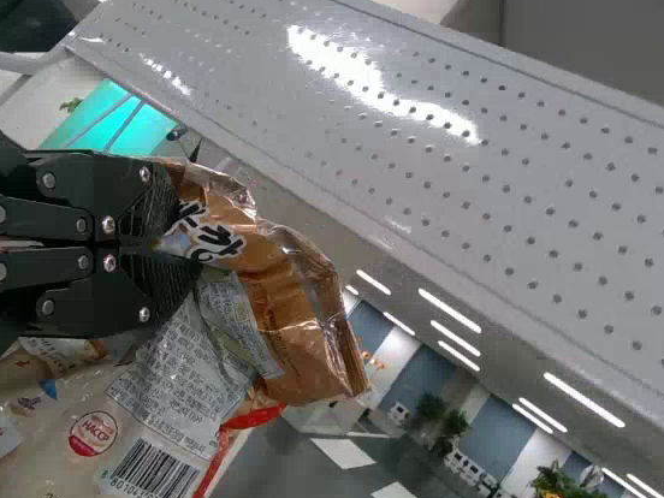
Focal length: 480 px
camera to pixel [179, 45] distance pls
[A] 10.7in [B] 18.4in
[B] 18.4in
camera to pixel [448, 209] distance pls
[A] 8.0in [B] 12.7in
[B] 12.7in
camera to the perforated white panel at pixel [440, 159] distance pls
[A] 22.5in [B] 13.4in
[B] 13.4in
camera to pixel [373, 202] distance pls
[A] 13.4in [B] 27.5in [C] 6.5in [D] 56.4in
[A] 13.4in
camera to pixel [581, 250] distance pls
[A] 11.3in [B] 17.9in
[A] 11.3in
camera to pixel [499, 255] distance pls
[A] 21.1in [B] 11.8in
[B] 11.8in
